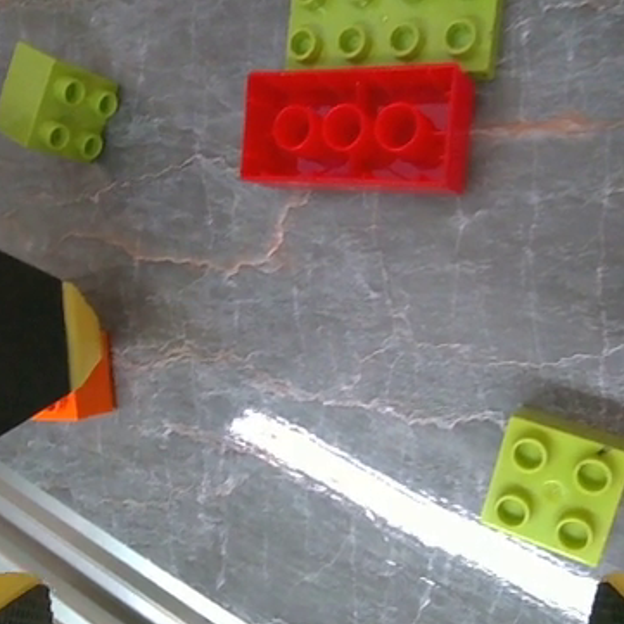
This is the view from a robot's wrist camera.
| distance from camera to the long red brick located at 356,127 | 193 millimeters |
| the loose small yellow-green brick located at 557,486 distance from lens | 174 millimeters |
